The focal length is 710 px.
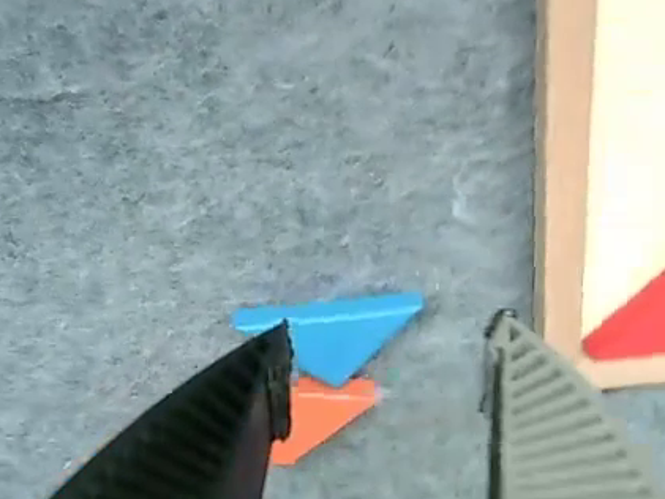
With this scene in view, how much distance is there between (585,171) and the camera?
15.9 centimetres

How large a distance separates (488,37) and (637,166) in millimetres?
47

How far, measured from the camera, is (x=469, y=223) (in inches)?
6.87

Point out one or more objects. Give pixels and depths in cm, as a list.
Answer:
- blue triangle [332, 321]: 17.6 cm
- square wooden tray [561, 116]: 15.4 cm

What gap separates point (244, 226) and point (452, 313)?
0.059 m

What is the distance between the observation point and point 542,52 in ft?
0.495

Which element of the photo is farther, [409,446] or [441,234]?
[409,446]

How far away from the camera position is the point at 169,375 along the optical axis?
0.644ft

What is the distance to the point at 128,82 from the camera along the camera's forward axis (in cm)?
15.8

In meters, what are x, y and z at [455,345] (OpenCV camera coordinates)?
(0.033, 0.026, 0.191)

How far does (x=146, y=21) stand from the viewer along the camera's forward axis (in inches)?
5.98

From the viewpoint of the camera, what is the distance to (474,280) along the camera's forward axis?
0.182m

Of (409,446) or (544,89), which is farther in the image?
(409,446)

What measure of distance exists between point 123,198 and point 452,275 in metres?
0.084

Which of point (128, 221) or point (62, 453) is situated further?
point (62, 453)

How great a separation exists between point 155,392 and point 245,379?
0.095m

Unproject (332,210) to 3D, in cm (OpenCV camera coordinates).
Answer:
(0.0, -0.9, 17.3)

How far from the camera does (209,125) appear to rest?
0.535 feet
